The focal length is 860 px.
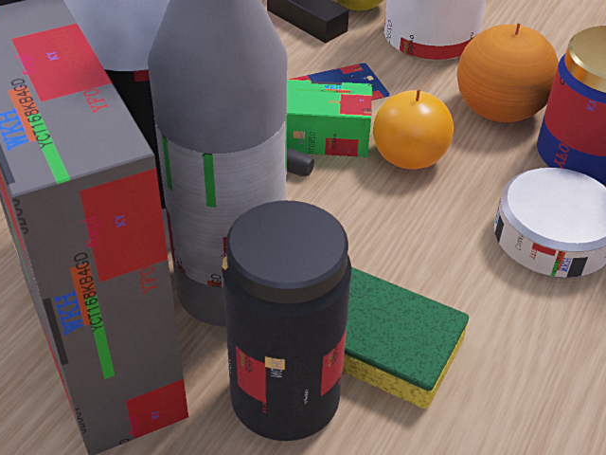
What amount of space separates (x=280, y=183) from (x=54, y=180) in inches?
6.98

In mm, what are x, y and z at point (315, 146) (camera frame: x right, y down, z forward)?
(10, -65, 690)

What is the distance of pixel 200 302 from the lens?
1.830ft

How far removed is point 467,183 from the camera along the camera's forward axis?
0.68 meters

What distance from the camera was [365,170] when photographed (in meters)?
0.68

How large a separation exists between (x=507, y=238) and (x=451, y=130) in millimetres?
102

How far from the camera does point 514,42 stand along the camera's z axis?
26.89 inches

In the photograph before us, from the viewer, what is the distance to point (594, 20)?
84.8 centimetres

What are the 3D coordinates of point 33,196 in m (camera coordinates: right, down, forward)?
(-0.113, -0.013, 0.355)

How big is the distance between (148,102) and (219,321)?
0.494 ft

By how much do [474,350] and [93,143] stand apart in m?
0.30

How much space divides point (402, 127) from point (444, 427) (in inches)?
9.21

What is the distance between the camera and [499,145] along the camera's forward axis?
0.71 meters

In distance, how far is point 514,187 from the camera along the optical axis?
0.62 meters

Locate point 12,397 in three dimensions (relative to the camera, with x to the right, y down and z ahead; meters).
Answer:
(-0.180, 0.106, 0.525)

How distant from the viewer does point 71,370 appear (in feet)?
1.44

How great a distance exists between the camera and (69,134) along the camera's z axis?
1.244 feet
